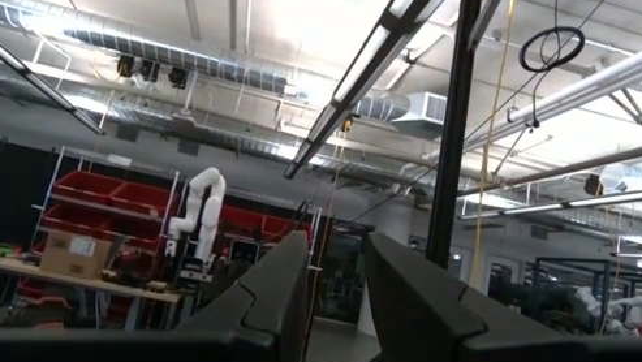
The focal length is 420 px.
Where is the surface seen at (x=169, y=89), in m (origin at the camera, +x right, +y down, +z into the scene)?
(-1.753, -1.063, 4.816)

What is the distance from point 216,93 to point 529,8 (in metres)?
3.243

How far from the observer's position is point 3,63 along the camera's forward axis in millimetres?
4388

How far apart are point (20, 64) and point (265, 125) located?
2614 mm

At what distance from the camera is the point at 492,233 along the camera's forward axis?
548.5 cm

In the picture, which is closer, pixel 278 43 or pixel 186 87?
pixel 278 43

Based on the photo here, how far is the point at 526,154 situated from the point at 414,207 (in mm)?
1565

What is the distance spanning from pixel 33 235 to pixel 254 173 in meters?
2.495

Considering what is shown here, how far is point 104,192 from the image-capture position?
400.7cm

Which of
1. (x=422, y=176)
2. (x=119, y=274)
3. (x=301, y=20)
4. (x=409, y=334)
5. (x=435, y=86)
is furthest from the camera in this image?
(x=422, y=176)

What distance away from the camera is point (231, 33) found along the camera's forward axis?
381.2cm

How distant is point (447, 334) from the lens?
6.3 cm

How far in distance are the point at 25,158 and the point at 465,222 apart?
499.9cm

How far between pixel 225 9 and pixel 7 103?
3303 millimetres

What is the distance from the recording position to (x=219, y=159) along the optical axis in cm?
534.7

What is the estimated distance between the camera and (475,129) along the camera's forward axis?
4.219 metres

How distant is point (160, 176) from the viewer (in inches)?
175.16

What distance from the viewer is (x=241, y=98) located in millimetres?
4843

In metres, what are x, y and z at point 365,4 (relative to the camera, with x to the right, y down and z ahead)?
(0.323, -1.301, 3.121)

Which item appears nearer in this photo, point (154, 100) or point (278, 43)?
point (278, 43)

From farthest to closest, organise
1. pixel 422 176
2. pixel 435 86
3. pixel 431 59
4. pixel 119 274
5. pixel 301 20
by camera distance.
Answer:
pixel 422 176, pixel 435 86, pixel 431 59, pixel 301 20, pixel 119 274

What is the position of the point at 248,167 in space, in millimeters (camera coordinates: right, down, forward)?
(-942, -175, 5400)

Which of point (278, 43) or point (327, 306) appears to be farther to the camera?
point (327, 306)
